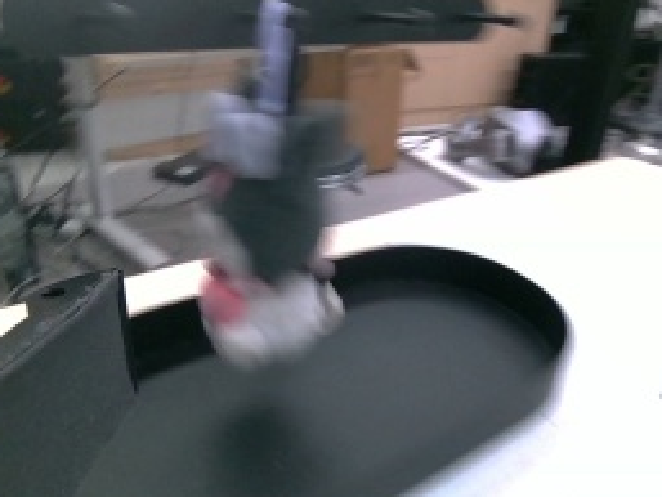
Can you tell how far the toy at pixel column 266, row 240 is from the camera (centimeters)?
Estimated at 23.5 cm.
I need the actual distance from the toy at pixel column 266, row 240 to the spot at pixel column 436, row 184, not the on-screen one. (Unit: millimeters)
It's about 2386 mm.
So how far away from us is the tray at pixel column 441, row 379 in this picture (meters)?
Estimated at 0.317 m.
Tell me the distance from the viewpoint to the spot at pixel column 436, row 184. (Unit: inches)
It's 100.3 in away.
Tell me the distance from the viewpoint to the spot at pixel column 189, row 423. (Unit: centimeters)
Approximately 27.8 cm.
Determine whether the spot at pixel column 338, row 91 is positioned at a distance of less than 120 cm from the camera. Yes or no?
no
